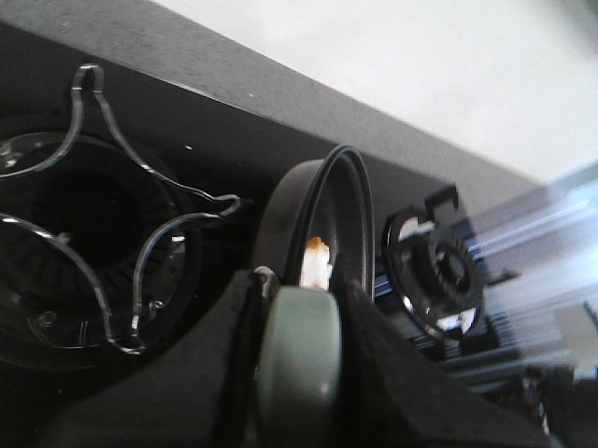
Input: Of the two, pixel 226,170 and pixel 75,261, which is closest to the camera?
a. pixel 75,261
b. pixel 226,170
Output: a. pixel 75,261
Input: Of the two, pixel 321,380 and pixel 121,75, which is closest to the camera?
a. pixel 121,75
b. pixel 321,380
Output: b. pixel 321,380
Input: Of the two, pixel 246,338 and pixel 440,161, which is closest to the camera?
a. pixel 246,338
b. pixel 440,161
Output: a. pixel 246,338
